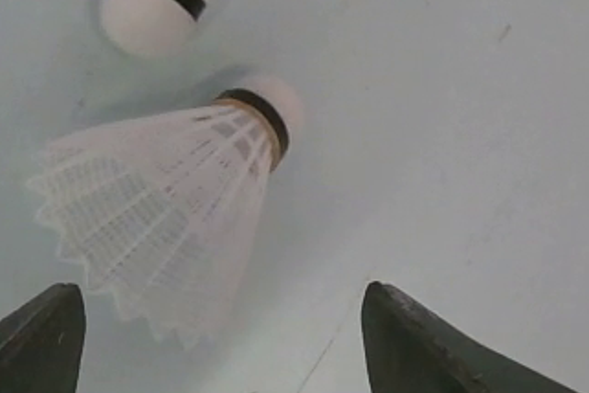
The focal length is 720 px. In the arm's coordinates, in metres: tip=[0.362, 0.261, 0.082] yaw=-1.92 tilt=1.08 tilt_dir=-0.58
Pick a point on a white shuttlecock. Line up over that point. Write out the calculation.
White shuttlecock: pixel (155, 197)
Going straight down, the gripper lands at: (132, 308)
Offset right in the picture: about 0.005 m
Offset up in the picture: about 0.033 m
Picture right, in the arm's axes = (cos(yaw), sin(yaw)) = (cos(-1.92), sin(-1.92)) = (-0.342, -0.940)
Picture up, in the arm's axes = (-sin(yaw), cos(yaw)) = (0.940, -0.342)
Move = offset right * picture right + offset up * picture up = 0.005 * (-0.342, -0.940) + 0.033 * (0.940, -0.342) = (0.029, -0.016) m
New position = tip + move = (0.362, 0.261) + (0.029, -0.016) = (0.391, 0.245) m
Length of the move = sqrt(0.029^2 + (-0.016)^2) = 0.033 m
Already lined up (within 0.02 m)? 0.033 >= 0.02, so no
